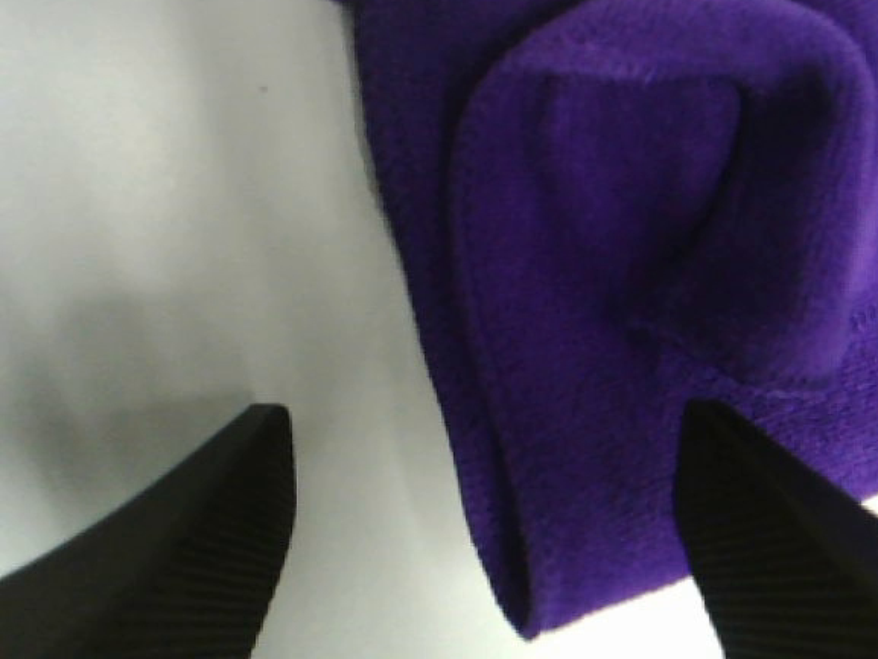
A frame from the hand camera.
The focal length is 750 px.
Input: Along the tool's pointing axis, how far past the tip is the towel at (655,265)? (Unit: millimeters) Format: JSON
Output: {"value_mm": 26}
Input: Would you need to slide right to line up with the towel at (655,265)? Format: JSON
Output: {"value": true}
